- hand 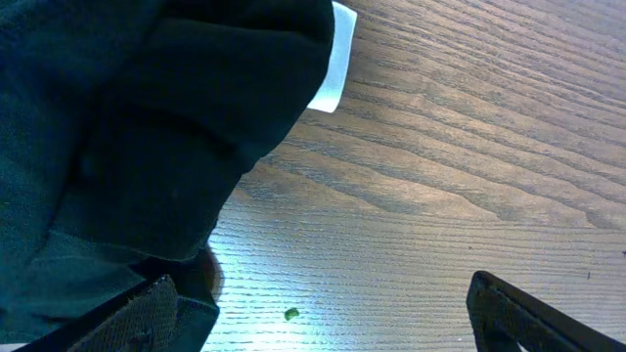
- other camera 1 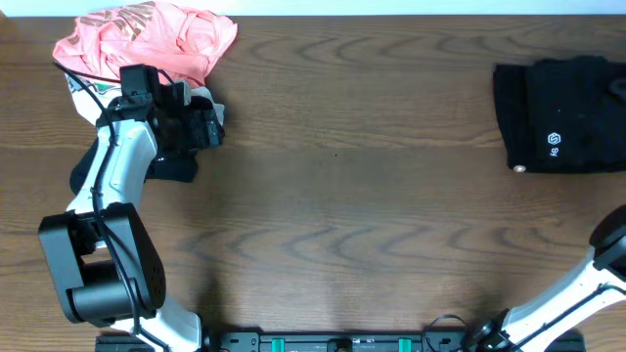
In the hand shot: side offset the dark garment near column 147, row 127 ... Left 0.064 m
